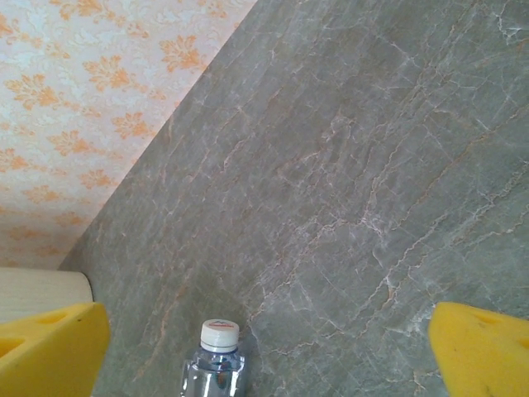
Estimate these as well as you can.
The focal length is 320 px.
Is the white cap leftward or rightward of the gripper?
Left
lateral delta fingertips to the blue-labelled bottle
43 millimeters left
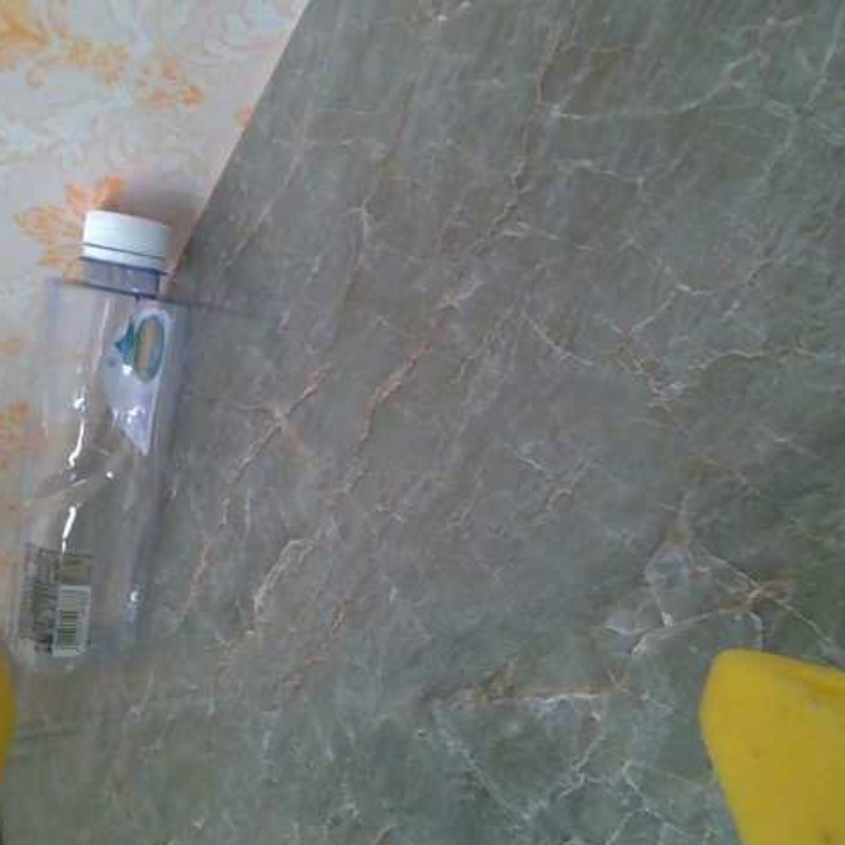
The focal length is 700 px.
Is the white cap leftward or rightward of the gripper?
Left
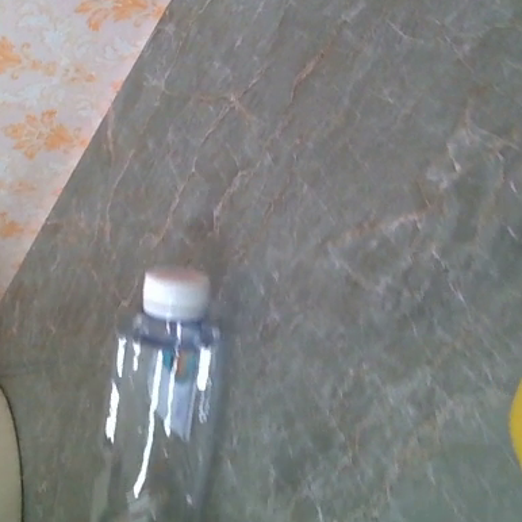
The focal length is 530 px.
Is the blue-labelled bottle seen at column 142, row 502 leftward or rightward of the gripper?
Left
